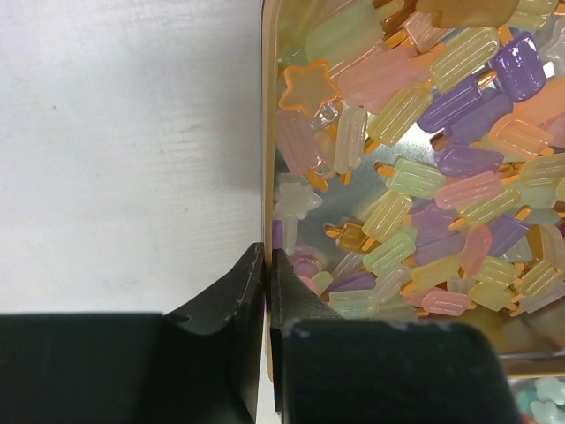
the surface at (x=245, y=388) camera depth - 7.2 cm
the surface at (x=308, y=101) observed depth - 13.3 cm
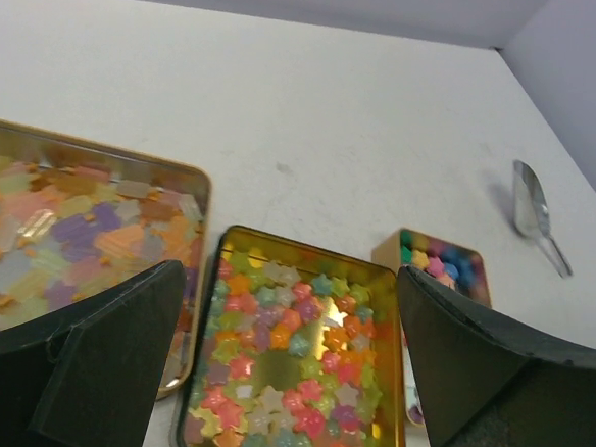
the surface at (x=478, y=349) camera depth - 8.0 cm
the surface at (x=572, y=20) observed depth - 77.2 cm
